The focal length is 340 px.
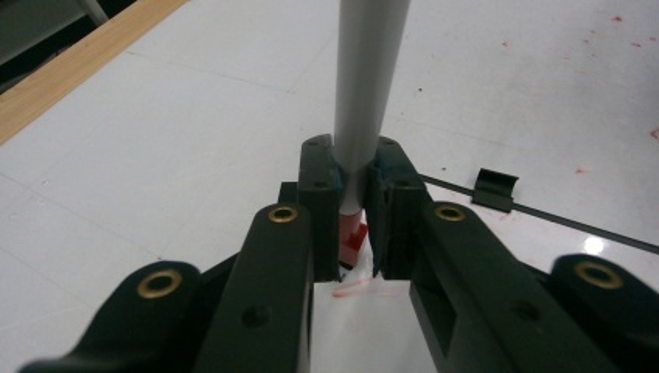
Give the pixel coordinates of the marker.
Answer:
(366, 86)

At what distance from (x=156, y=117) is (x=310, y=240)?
0.190m

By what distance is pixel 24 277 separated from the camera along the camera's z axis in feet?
0.516

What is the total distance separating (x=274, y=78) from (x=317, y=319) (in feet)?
0.516

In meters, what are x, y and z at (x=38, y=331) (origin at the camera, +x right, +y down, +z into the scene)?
(-0.123, 0.061, 0.141)

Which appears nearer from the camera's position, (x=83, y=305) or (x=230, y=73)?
(x=83, y=305)

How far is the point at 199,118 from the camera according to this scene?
0.682 ft

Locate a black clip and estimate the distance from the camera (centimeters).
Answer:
[495,188], 15.2 centimeters

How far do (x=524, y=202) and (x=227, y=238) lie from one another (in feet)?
0.445

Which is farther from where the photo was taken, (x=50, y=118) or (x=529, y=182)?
(x=50, y=118)

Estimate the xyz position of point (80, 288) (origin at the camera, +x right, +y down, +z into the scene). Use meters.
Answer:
(-0.113, 0.046, 0.151)

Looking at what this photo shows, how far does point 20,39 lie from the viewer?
1.214 m

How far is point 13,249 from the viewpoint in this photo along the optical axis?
0.548 feet

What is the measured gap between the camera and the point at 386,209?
8.0cm

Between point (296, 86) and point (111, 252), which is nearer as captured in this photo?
point (111, 252)

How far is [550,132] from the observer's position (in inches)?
6.72

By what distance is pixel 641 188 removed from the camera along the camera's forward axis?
0.483 feet

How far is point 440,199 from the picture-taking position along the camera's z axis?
152 millimetres

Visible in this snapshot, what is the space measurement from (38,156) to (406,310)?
0.760 ft
